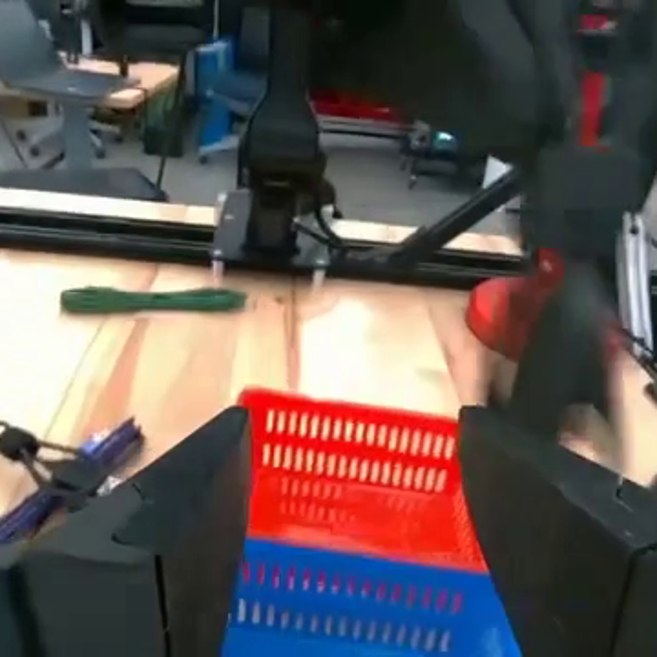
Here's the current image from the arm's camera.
Input: Let me know the depth of the red basket at pixel <356, 464>. No need to be exact.
Output: approximately 0.37 m
Input: How far does the blue basket at pixel <327, 603> sit from the gripper fingertips? No need to be exact.
Output: approximately 0.20 m
Input: Homework: given the wrist camera view, must the robot's hand move up or down to point directly at the red basket at pixel <356, 464>?
Output: down
